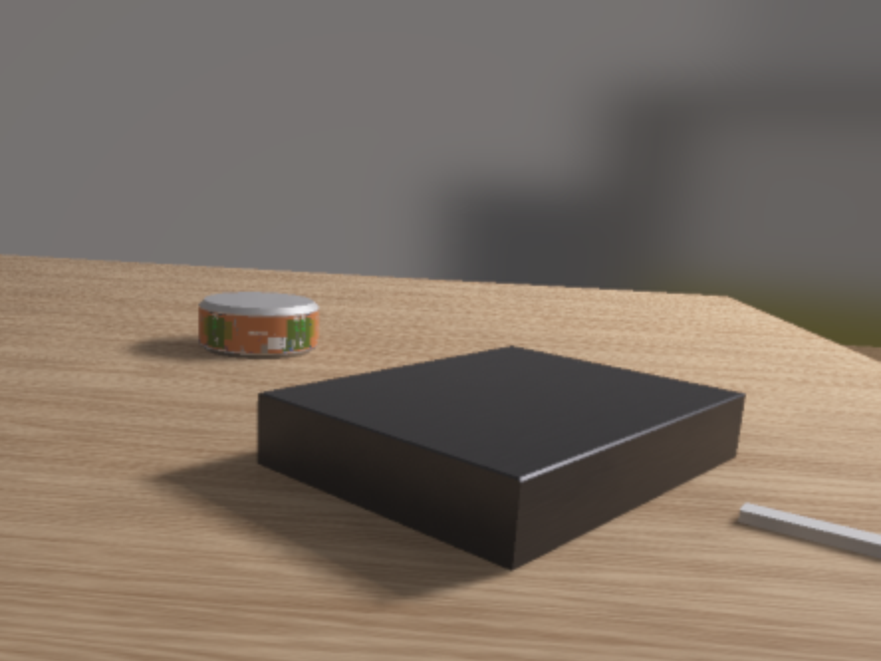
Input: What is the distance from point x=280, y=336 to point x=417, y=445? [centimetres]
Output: About 28.6 cm.
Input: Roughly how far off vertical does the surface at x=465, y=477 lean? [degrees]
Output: About 0°.
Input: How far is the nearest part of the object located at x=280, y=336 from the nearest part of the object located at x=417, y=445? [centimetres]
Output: About 15.5 cm.
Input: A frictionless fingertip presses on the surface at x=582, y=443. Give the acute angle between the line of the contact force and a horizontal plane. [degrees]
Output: About 88°.
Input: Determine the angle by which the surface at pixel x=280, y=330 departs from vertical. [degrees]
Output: About 0°.
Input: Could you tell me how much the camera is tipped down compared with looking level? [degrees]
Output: About 10°.
